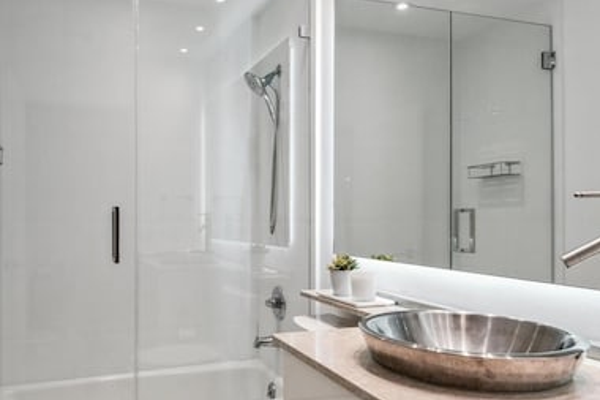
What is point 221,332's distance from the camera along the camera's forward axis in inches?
105

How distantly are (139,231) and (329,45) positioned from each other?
1.31 meters

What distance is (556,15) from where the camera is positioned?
1.37m

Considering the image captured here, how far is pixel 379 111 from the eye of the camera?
2047mm

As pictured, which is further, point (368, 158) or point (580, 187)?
point (368, 158)

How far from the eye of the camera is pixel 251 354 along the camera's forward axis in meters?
2.64

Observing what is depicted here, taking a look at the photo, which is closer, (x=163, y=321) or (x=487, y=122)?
(x=487, y=122)

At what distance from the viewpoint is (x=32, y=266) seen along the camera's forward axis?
241cm

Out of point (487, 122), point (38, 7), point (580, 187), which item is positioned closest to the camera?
point (580, 187)

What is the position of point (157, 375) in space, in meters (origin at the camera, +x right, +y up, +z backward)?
(-0.72, -0.88, -2.42)

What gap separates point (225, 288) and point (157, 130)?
36.5 inches

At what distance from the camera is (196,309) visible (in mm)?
2646

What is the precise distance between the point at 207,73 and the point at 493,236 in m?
1.76

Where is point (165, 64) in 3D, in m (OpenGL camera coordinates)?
(-0.71, 0.71, -2.61)

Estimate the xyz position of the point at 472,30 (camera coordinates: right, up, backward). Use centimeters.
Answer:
(52, 51, -164)

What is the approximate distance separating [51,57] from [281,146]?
1.27 m

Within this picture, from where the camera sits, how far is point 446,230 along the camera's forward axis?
5.62ft

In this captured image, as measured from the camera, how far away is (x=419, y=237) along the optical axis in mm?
1843

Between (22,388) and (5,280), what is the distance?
0.54 metres

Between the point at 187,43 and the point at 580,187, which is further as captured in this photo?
the point at 187,43

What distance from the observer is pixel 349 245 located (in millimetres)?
2211

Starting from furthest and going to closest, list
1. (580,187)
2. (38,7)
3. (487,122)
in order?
1. (38,7)
2. (487,122)
3. (580,187)

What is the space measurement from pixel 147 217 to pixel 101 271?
0.38 meters
